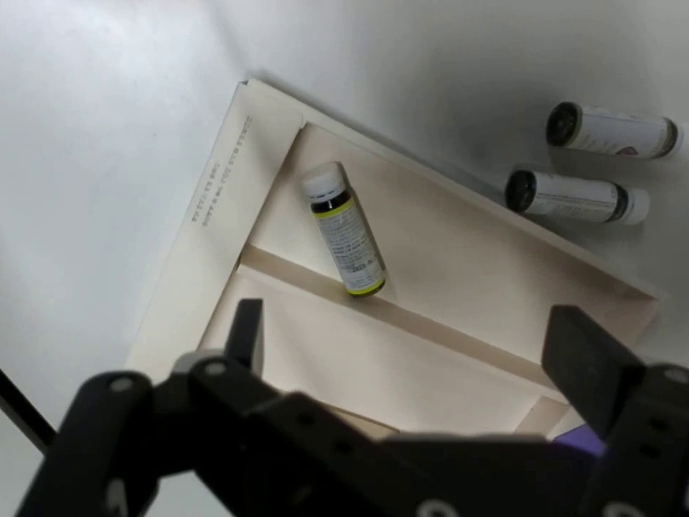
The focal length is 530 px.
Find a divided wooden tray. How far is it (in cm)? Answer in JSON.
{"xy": [457, 268], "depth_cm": 33.0}
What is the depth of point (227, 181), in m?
0.268
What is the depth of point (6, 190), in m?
0.292
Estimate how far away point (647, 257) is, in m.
0.342
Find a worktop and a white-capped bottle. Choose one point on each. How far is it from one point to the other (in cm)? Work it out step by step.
Worktop: at (77, 136), depth ≈ 28.3 cm
White-capped bottle: at (349, 240), depth ≈ 29.2 cm
Difference in the image plane ≈ 15.7 cm
Depth difference = 29.2 − 28.3 = 0.9 cm
Distance = √(difference in the image plane² + depth difference²) = √(15.7² + 0.9²) = 15.7 cm
